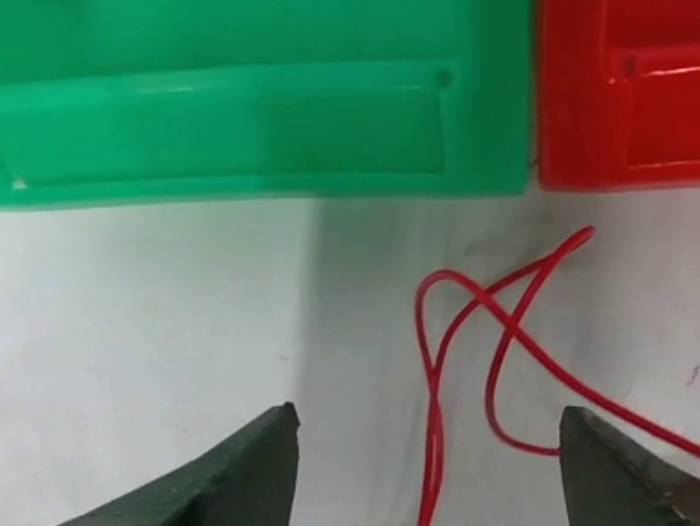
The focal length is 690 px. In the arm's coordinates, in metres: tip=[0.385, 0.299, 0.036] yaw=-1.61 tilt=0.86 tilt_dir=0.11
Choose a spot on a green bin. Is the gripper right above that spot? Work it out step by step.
Green bin: at (60, 62)
Going straight down, the gripper lands at: (434, 401)
Offset right in the picture ≈ -0.082 m
Offset up in the picture ≈ 0.080 m
Picture right, in the arm's axes = (cos(yaw), sin(yaw)) = (cos(-1.61), sin(-1.61)) = (-0.039, -0.999)
Picture up, in the arm's axes = (-sin(yaw), cos(yaw)) = (0.999, -0.039)
Move = offset right * picture right + offset up * picture up = -0.082 * (-0.039, -0.999) + 0.080 * (0.999, -0.039) = (0.083, 0.079) m
Goal = tip + move = (0.385, 0.299) + (0.083, 0.079) = (0.468, 0.378) m
Distance to move = sqrt(0.083^2 + 0.079^2) = 0.115 m
Lined up (within 0.02 m)? 0.115 >= 0.02, so no
